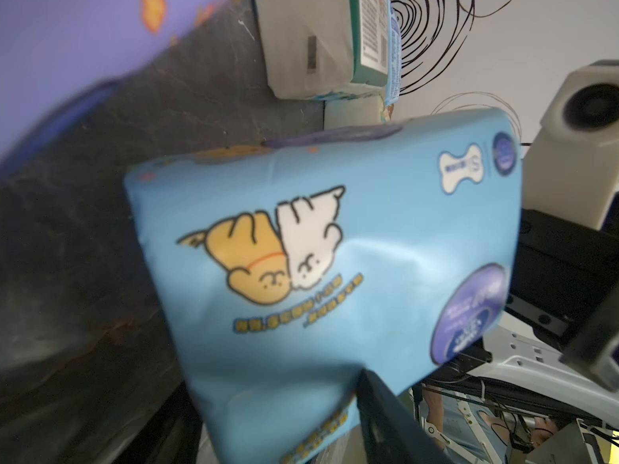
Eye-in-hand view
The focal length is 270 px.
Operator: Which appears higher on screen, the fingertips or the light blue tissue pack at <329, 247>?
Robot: the light blue tissue pack at <329, 247>
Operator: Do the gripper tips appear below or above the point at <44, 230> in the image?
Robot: below
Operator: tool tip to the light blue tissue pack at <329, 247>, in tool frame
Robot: right 1.1 cm, up 5.4 cm, back 0.5 cm
